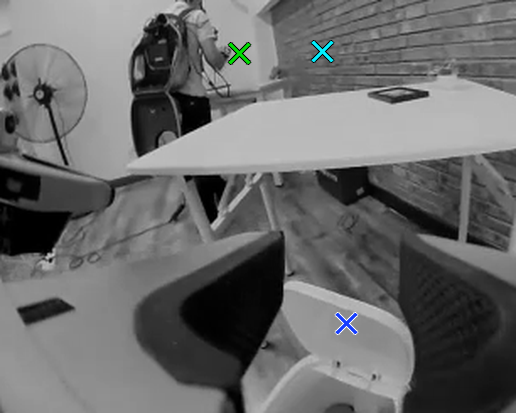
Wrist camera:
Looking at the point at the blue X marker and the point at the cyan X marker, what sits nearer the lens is the point at the blue X marker.
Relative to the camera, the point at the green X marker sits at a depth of 226.3 centimeters.
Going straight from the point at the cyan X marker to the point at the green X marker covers 119.1 centimeters.
